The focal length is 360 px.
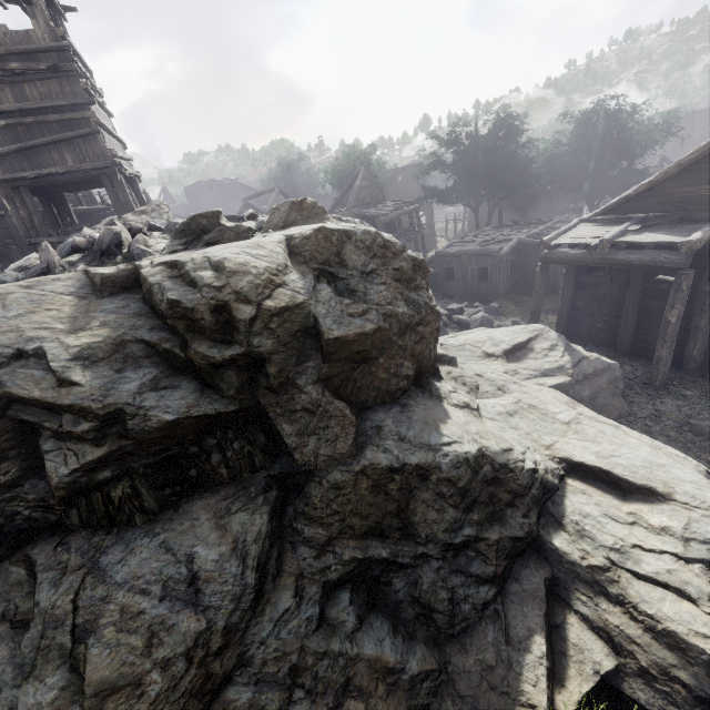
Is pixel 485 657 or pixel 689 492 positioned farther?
pixel 689 492

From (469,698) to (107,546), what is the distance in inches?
207

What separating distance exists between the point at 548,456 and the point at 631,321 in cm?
961

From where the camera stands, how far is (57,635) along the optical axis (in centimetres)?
411

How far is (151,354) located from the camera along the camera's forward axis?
215 inches

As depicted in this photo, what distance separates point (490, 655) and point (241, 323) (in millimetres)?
5797

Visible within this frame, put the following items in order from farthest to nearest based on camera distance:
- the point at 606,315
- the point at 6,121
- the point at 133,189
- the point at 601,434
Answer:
the point at 133,189
the point at 606,315
the point at 6,121
the point at 601,434

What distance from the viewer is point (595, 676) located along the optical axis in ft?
16.0

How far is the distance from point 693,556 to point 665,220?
1112 centimetres

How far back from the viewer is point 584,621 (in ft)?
17.6

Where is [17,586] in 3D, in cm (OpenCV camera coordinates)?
(-461, 316, 484)

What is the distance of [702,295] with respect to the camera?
11.6 m

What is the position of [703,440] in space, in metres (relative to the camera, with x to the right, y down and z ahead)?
(9.31, 2.30, 9.48)

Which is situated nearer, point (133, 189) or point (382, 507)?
point (382, 507)

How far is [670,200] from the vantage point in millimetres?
11914

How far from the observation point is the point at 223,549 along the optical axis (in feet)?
15.9

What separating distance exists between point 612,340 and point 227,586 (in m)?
16.2

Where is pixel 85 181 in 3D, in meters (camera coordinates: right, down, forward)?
(-10.30, -6.65, 13.59)

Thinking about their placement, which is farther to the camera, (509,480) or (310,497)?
(509,480)

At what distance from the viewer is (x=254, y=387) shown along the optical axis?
217 inches

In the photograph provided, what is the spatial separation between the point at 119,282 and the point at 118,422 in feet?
8.08

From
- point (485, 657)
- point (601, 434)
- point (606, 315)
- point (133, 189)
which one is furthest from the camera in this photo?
point (133, 189)

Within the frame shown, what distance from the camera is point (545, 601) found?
5.43 metres
